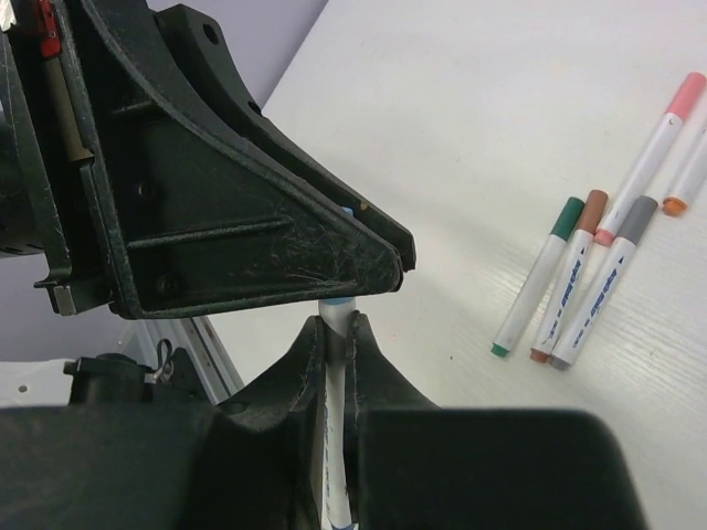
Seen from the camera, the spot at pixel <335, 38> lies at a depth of 23.8 in.
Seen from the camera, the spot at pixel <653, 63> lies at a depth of 11.8 in.
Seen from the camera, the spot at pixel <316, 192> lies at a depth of 5.2 in.
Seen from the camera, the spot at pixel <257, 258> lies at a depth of 5.3 in.
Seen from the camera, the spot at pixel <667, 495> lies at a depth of 8.8 in.
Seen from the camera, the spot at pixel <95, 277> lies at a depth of 5.4 in.
